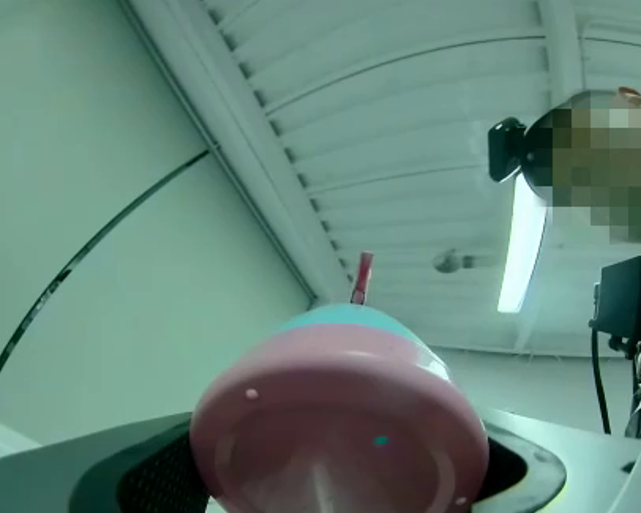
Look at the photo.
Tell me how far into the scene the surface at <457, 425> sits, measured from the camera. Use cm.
about 5 cm
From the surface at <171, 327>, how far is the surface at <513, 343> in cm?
about 308 cm
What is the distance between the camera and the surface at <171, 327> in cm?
about 132 cm
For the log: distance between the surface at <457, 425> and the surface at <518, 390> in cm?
about 289 cm
